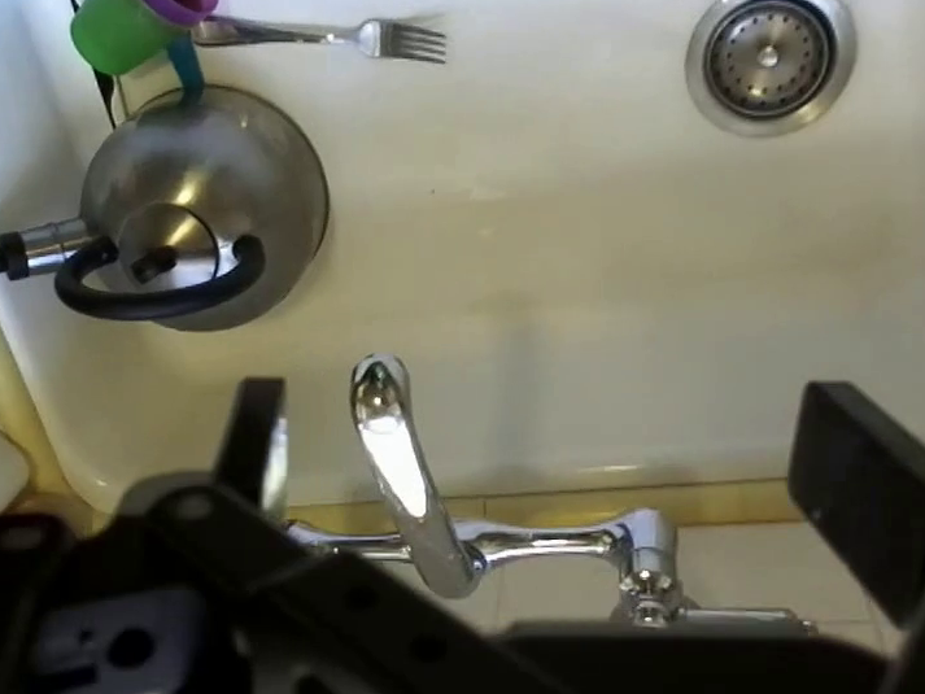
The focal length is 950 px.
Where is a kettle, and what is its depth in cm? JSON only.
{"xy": [199, 227], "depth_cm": 69.2}
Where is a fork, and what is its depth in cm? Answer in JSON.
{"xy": [388, 39], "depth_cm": 72.2}
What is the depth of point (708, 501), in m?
0.649
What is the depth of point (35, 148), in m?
0.761
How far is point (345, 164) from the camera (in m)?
0.779
